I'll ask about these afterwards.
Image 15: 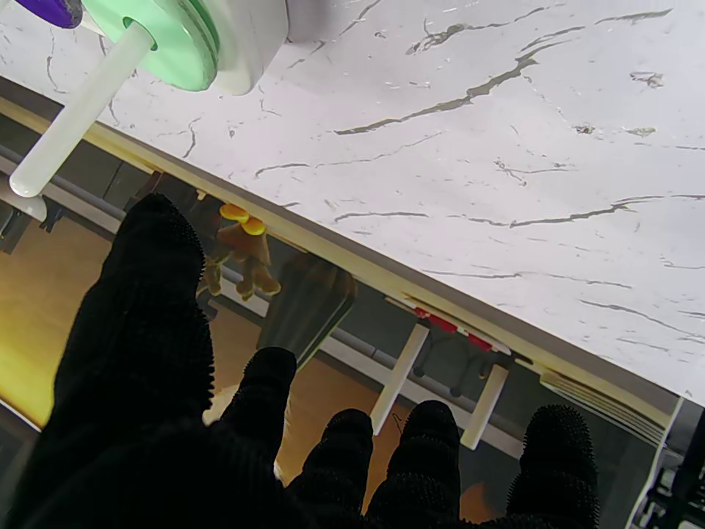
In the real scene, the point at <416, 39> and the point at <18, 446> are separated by 87.9 cm, point to point.
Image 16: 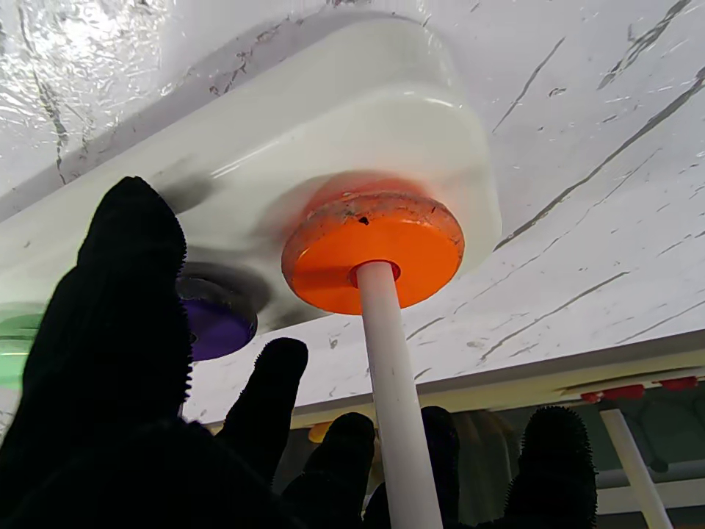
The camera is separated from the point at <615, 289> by 23.7 cm.
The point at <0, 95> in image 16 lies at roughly 10.6 cm from the camera.
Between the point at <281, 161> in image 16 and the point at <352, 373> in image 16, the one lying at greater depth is the point at <352, 373> in image 16.
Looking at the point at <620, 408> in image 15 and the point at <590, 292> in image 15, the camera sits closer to the point at <590, 292> in image 15.
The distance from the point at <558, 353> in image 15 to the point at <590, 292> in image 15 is 42.4 cm.
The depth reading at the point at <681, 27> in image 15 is 11.3 cm.
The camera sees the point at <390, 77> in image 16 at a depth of 8.4 cm.
